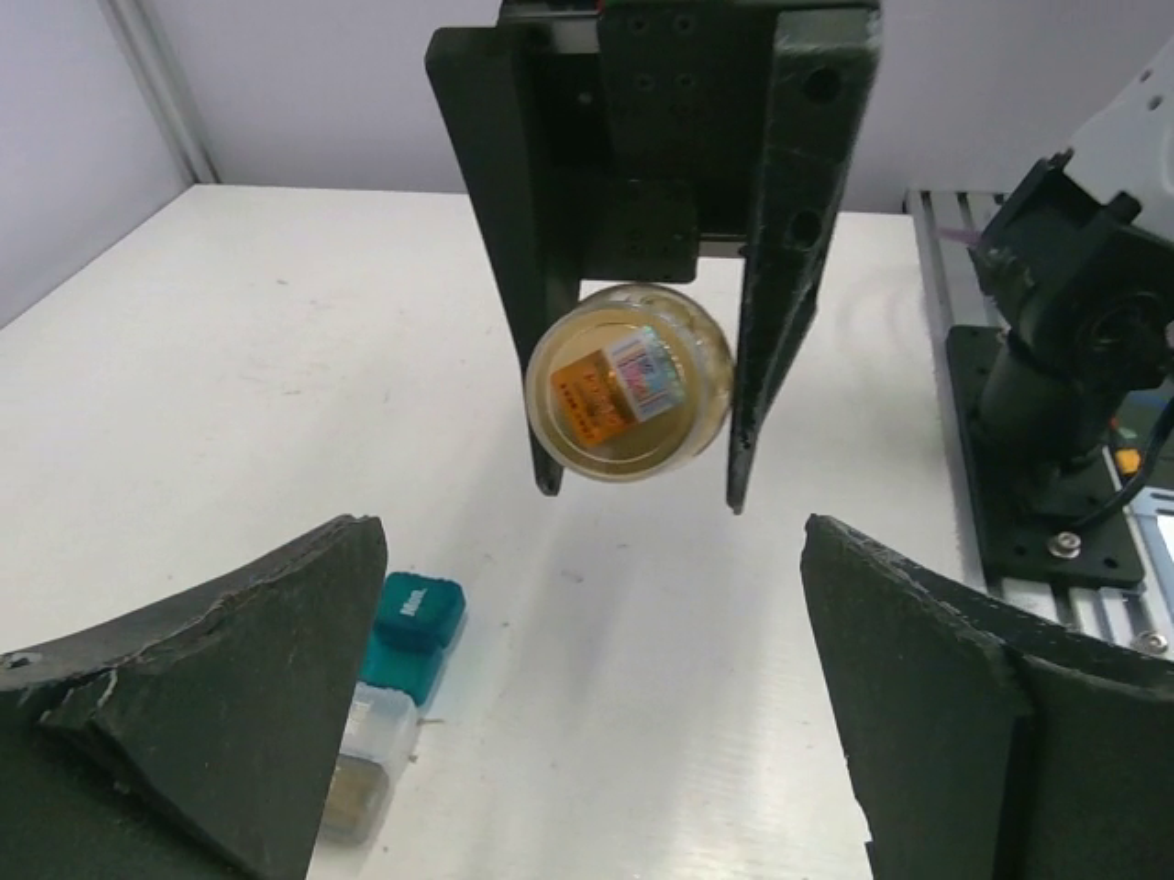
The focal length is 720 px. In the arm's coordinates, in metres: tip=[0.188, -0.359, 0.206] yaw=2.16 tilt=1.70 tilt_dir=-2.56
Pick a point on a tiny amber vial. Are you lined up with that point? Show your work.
Tiny amber vial: pixel (630, 380)
Spot straight below the gripper: (629, 848)
Gap right in the image ≈ 0.009 m
Gap up in the image ≈ 0.025 m
Image right, in the arm's axes = (cos(yaw), sin(yaw)) = (cos(2.16), sin(2.16)) = (-0.556, 0.831)
Image up, in the arm's axes = (-sin(yaw), cos(yaw)) = (-0.831, -0.556)
Move = gap right · image right + gap up · image up = 0.009 · (-0.556, 0.831) + 0.025 · (-0.831, -0.556) = (-0.026, -0.006) m
New position = tip + move = (0.188, -0.359) + (-0.026, -0.006) = (0.162, -0.365) m
Distance to move = √((-0.026)² + (-0.006)²) = 0.027 m
Lined up (within 0.02 m)? 0.027 ≥ 0.02, so no
